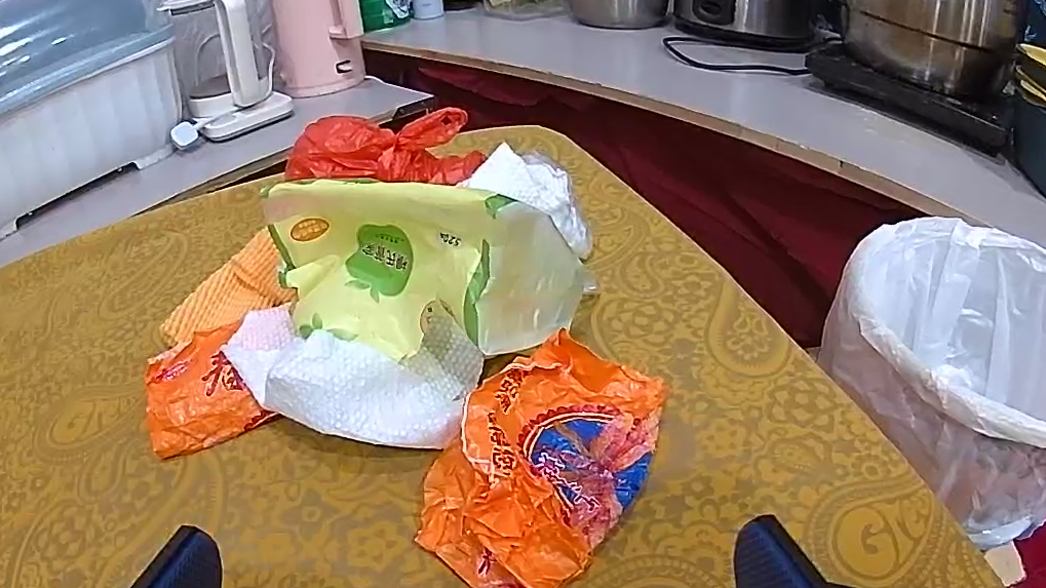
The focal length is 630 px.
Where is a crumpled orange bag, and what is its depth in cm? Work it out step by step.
Position in the image: (543, 475)
Opposite edges: (461, 427), (621, 516)
Span in pixels = √((621 − 461)² + (516 − 427)²) = 183 px
Physical span ≈ 8.4 cm
Distance = focal length × physical span ÷ span in pixels = 630 × 8.4 ÷ 183 = 28.9 cm
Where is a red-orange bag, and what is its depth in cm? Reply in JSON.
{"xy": [369, 147], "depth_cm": 42.0}
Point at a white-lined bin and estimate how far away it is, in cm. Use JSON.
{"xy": [974, 362], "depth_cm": 45.5}
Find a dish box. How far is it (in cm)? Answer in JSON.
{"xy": [50, 95], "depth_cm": 62.5}
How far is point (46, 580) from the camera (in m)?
0.272
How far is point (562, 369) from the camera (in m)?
0.322
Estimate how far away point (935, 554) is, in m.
0.238
